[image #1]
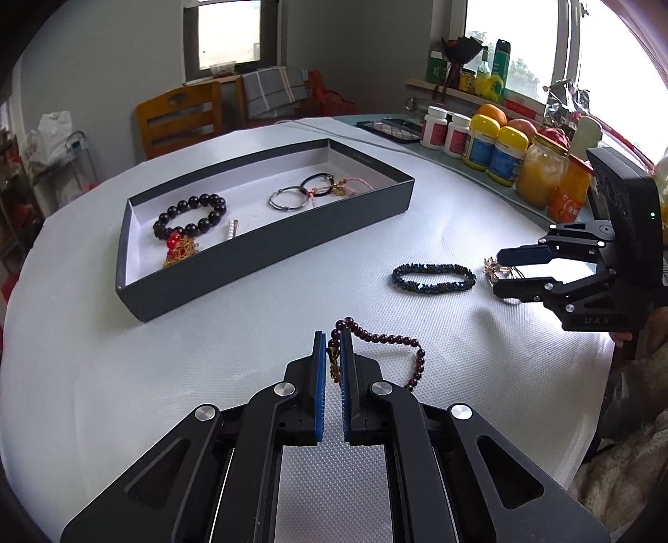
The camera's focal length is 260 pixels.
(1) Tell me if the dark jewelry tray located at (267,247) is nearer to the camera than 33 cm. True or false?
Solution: True
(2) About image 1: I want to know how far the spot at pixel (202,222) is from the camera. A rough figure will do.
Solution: 23 cm
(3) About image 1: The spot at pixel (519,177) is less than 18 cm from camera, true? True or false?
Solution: False
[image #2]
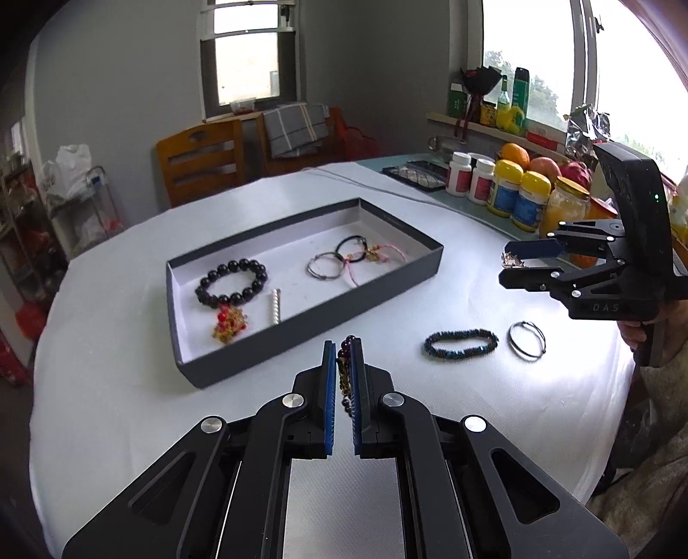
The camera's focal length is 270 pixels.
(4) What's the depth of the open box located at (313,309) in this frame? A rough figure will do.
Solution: 22 cm
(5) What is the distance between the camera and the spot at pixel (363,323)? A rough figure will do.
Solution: 26 cm
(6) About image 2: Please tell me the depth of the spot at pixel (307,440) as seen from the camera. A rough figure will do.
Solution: 7 cm
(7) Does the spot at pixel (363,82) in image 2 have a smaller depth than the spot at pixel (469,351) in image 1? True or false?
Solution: False
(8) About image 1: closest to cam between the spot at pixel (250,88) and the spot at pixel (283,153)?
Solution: The spot at pixel (283,153)
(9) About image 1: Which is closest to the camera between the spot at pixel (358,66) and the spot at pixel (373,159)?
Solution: The spot at pixel (373,159)
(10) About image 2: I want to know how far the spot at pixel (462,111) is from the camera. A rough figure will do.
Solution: 82 cm
